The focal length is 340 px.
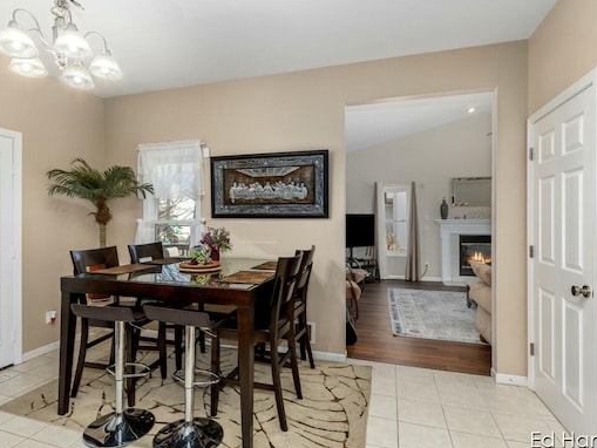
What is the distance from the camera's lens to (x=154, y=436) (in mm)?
2037

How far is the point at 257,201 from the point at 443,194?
17.0ft

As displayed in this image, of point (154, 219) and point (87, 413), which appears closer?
point (87, 413)

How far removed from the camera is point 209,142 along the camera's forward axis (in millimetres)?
3555

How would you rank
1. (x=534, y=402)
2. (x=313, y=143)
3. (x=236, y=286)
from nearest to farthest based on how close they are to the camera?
(x=236, y=286), (x=534, y=402), (x=313, y=143)

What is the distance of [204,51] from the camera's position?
2817 mm

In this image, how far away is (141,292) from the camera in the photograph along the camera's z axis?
2.07m

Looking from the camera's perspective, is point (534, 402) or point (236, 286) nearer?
point (236, 286)

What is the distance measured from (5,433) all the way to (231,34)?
308cm

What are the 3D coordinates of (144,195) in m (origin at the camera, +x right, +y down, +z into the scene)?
(-1.72, -0.32, 3.69)

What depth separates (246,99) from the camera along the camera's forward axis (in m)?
3.44

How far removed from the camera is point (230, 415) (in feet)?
7.52

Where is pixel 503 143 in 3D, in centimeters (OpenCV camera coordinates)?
(161, -64, 284)

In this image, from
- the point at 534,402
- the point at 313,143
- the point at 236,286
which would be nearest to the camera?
the point at 236,286

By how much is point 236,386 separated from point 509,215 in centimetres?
245

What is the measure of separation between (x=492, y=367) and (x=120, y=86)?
4.48 meters

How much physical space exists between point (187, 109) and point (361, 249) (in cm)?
517

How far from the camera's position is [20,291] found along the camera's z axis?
2981mm

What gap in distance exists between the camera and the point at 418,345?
3709mm

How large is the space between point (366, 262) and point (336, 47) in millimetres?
5149

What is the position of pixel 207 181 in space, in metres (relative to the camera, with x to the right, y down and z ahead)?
(-0.99, -0.46, 3.58)

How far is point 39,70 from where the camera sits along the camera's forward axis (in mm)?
1883

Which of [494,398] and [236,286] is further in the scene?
[494,398]
